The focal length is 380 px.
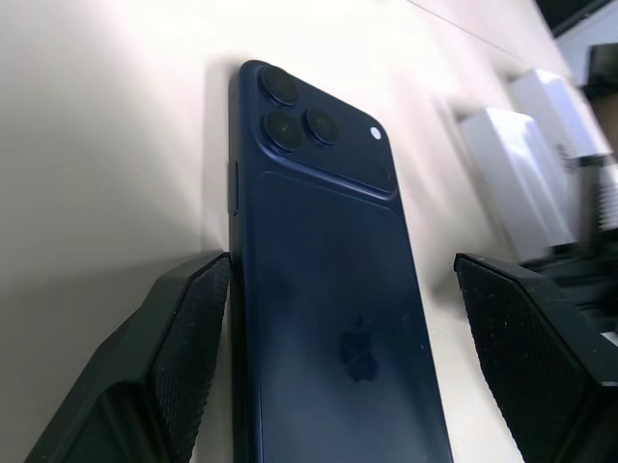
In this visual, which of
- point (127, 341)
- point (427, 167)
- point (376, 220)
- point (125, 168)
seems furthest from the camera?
point (427, 167)

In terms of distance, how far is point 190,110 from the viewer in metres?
0.115

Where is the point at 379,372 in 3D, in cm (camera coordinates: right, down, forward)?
(2.2, 4.5, 12.1)

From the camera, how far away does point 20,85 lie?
8.6 cm

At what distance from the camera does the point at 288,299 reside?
0.346 feet

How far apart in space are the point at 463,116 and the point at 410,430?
21.0 cm

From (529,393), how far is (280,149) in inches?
3.70

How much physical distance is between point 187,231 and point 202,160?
24 mm

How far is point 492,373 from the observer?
0.083 m

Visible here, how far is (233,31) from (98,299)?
4.24 inches

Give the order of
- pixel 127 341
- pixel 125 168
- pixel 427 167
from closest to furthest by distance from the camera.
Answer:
1. pixel 127 341
2. pixel 125 168
3. pixel 427 167

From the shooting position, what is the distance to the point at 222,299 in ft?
0.328

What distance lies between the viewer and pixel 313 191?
0.129 m

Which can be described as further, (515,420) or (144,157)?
(144,157)

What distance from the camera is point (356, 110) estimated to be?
165 mm

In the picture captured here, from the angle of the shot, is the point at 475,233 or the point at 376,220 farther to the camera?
the point at 475,233

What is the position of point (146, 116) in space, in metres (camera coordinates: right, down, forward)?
(-0.045, -0.032, 0.104)

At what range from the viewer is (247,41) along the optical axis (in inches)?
5.59

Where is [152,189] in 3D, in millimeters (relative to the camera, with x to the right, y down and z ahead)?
(-41, -11, 98)

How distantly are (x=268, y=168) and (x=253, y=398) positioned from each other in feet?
0.220

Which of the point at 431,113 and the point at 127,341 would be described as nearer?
the point at 127,341

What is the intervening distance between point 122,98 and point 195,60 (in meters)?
0.032

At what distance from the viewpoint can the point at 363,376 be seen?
0.115m
